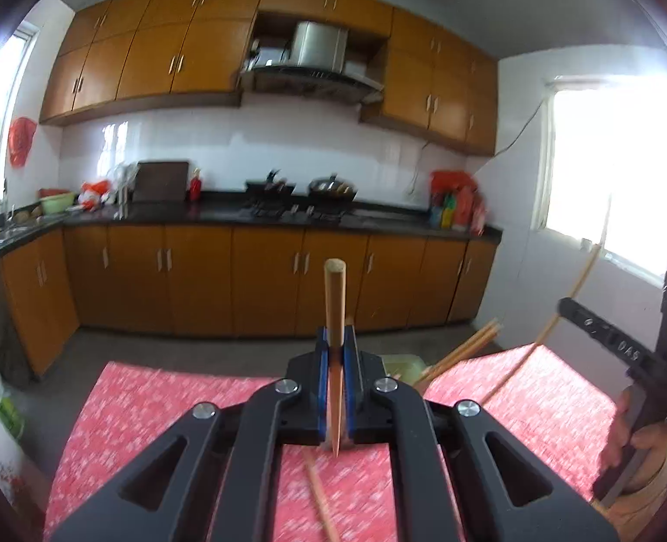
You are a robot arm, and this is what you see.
Camera-to-spot at pixel (300, 283) range? Roughly is fine. Tell me briefly.
It's 1.5 m away.
What depth does the camera see the spot at pixel (262, 230) at? Roughly is fine. Tell me briefly.
Depth: 1.3 m.
How far from the camera would you say the spot at pixel (230, 53) is? Roughly is fine. Tell me briefly.
About 1.1 m.
Report the depth value at the spot at pixel (461, 196). Roughly is fine. Tell me briefly.
Its depth is about 1.9 m.
From where the camera stands, is the spot at pixel (545, 271) or the spot at pixel (442, 172) closer? Tell me briefly.
Should be the spot at pixel (545, 271).
How far away from the viewer does the spot at pixel (523, 115) sit? Roughly is fine. Tell me briefly.
The depth is 1.4 m.
What's the length of the vector from the spot at pixel (545, 271) to the spot at pixel (442, 172)? Roughly is fine. Tell me briefly.
1.2 m or so.
If you measured straight from the spot at pixel (230, 53) to the spot at pixel (300, 283) with a ruler, what would you get? Roughly is fine. Tell me briefly.
I get 1.5 m.
